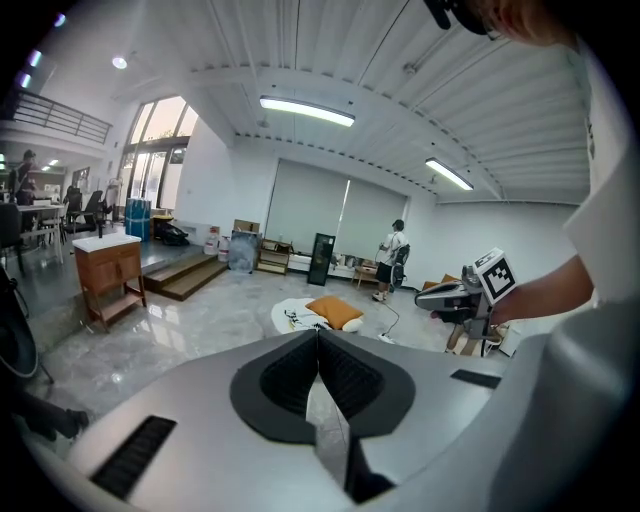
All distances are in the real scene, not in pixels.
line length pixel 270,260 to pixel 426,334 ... 10.9 ft
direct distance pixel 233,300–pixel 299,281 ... 4.8 ft
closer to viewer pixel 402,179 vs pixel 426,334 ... pixel 426,334
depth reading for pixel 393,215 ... 12.4 ft
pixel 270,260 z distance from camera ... 11.0 ft
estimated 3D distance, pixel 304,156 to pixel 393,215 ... 9.0 ft
